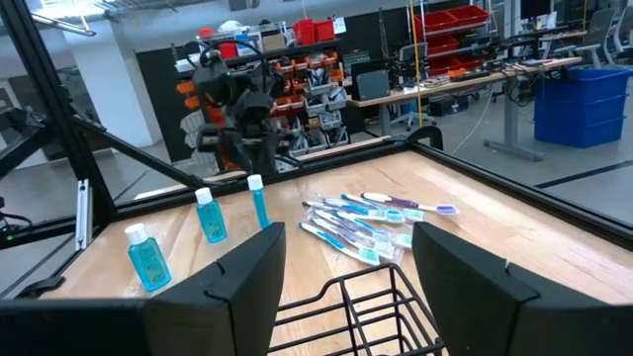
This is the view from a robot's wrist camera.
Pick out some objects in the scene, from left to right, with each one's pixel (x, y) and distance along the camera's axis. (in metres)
- blue mouthwash bottle: [144, 253]; 0.417 m
- blue mouthwash bottle: [209, 212]; 0.509 m
- red plastic bin: [304, 30]; 2.213 m
- red plastic bin: [324, 31]; 2.217 m
- toothbrush: [367, 256]; 0.397 m
- red plastic bin: [436, 21]; 4.738 m
- red plastic bin: [439, 66]; 4.635 m
- red plastic bin: [444, 44]; 4.736 m
- toothbrush: [445, 210]; 0.460 m
- red plastic bin: [473, 14]; 4.769 m
- wooden desk: [530, 237]; 0.381 m
- blue plastic bin: [580, 85]; 2.583 m
- blue plastic bin: [588, 135]; 2.703 m
- office chair: [600, 24]; 4.008 m

